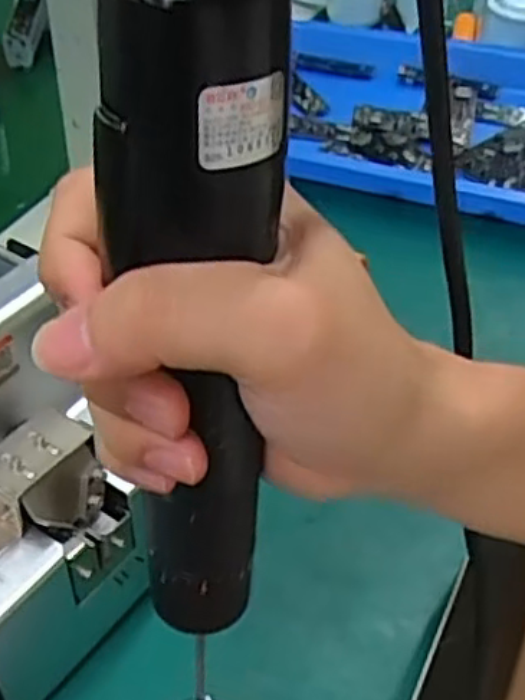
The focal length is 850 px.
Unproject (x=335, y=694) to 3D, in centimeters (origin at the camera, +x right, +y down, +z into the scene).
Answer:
(3.2, 15.2, 36.6)

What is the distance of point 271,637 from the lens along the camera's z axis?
0.38 m

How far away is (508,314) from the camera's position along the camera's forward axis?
55.8 cm

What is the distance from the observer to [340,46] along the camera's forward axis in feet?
2.81

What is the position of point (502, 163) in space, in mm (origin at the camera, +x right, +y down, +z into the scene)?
(184, -143, 687)

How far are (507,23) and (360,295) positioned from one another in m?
0.70

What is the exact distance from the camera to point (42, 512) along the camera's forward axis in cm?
32.2

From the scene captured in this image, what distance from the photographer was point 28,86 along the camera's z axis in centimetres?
89.9

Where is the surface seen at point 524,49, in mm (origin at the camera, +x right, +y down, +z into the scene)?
(232, -266, 804)

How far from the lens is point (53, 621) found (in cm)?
34.9

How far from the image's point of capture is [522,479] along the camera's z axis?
0.26m

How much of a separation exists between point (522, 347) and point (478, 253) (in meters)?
0.09

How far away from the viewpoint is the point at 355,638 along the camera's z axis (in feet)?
1.26

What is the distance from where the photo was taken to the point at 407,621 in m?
0.39
